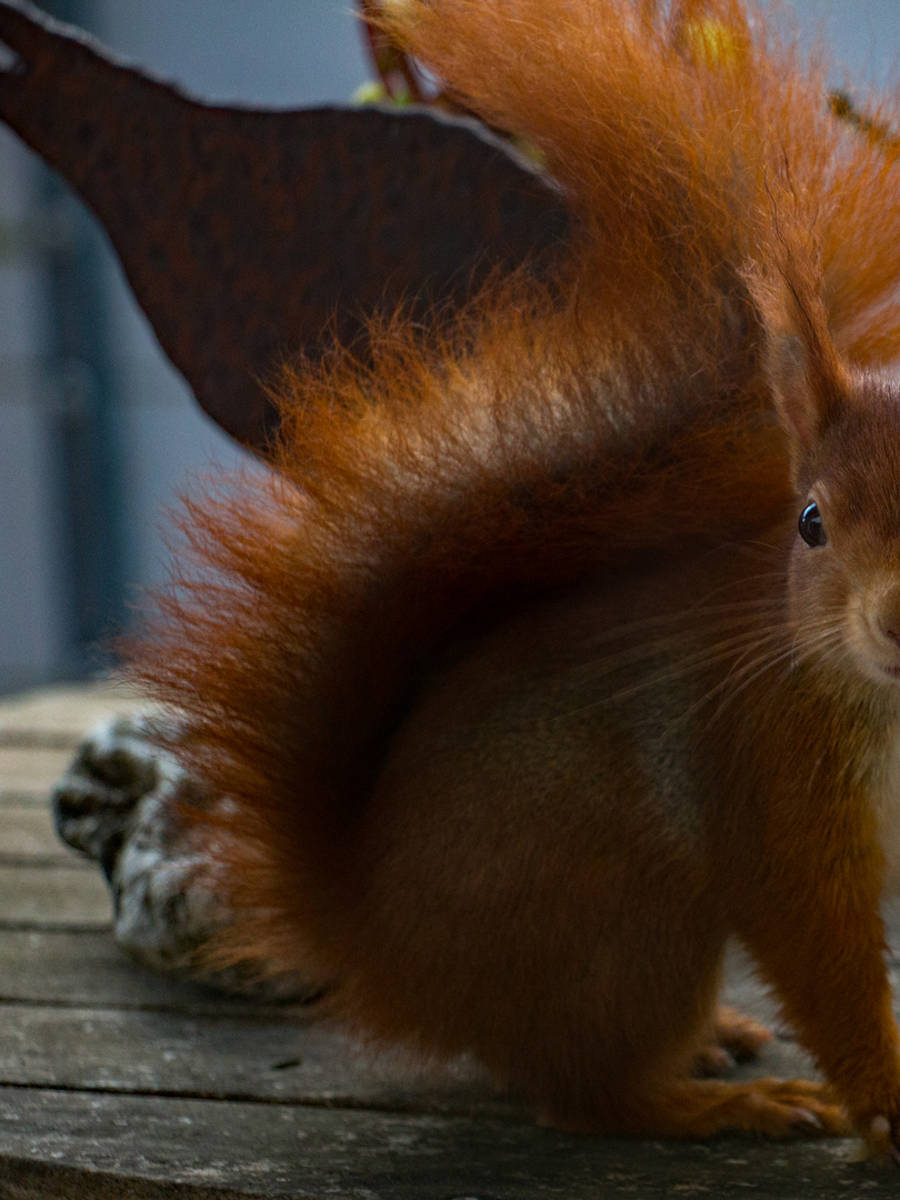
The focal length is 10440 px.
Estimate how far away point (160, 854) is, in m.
1.561
